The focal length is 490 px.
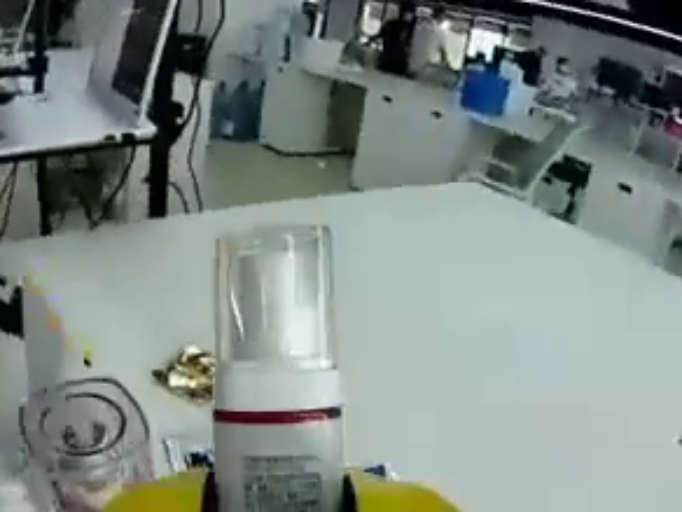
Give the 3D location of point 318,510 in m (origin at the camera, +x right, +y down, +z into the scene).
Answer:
(-0.004, 0.055, 0.097)

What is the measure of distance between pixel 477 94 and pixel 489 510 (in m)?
2.828

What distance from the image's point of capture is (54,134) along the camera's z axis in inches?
21.56

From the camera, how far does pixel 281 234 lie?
101mm

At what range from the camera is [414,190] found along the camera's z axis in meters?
1.003

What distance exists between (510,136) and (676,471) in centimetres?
260.9

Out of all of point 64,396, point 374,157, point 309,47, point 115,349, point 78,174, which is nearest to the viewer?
point 64,396

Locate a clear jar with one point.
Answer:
[85,440]

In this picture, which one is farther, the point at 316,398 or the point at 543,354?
the point at 543,354

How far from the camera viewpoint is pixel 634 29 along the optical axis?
416.2 cm

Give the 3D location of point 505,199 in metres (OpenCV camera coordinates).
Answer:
(0.380, -0.127, 1.083)

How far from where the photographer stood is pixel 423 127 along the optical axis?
108.93 inches

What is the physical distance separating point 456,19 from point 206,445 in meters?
5.306

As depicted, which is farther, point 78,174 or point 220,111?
point 220,111

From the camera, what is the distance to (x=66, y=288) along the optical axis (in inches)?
18.13

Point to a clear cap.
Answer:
(279, 305)

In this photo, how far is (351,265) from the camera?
63.7 cm

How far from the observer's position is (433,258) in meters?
0.702

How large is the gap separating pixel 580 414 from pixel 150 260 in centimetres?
50.1
